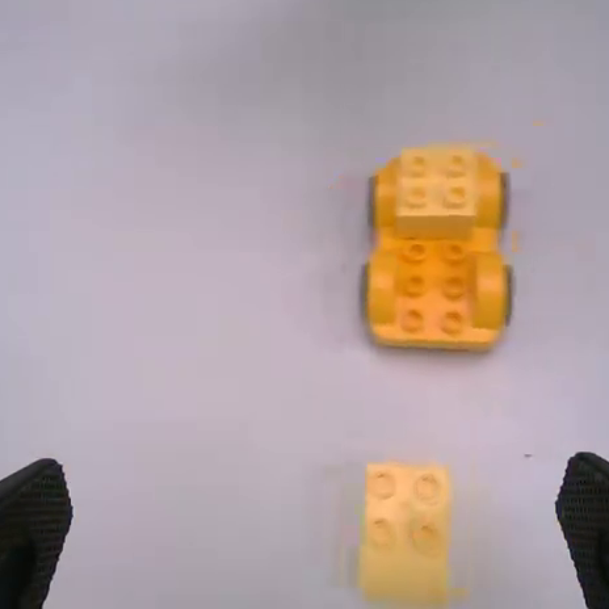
Before approaching the loose block near (404, 532), how far must I move horizontally and vertically to be lined up?
[a] right 32 millimetres; down 82 millimetres [b] right 32 millimetres; up 82 millimetres [c] left 32 millimetres; up 82 millimetres [d] left 32 millimetres; down 82 millimetres
[a]
Which way should the end effector shift to line up with the car near (437, 260), left or right?
[a] left [b] right
[b]
Along the gripper's pointing direction, would the loose block near (404, 532) lie beyond a 100 millimetres advance?
[a] Yes [b] No
[b]
Looking down the gripper's axis, how far ahead of the tips is the car near (437, 260)?
[a] 63 millimetres [b] 138 millimetres [c] 302 millimetres [d] 662 millimetres
[b]
